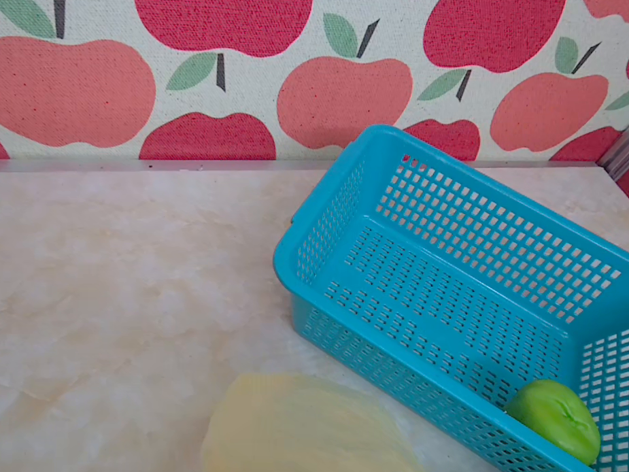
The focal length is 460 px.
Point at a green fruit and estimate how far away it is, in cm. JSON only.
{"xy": [547, 407], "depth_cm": 38.9}
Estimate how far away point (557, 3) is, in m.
0.57
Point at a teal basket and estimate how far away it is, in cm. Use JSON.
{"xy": [466, 297], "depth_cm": 53.6}
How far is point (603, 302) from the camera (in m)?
0.49
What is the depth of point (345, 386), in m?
0.43
